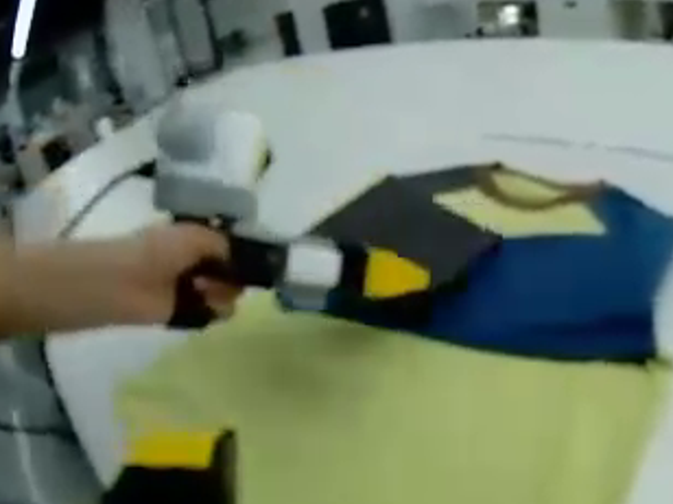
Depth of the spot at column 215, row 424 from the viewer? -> It's roughly 0.31 m from the lens.
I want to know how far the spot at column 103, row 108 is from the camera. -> Depth: 5.21 m.
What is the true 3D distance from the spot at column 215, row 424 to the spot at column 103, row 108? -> Approximately 6.07 m.
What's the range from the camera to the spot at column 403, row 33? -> 2.69 m, roughly.
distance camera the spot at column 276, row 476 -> The spot at column 276, row 476 sits about 0.26 m away.
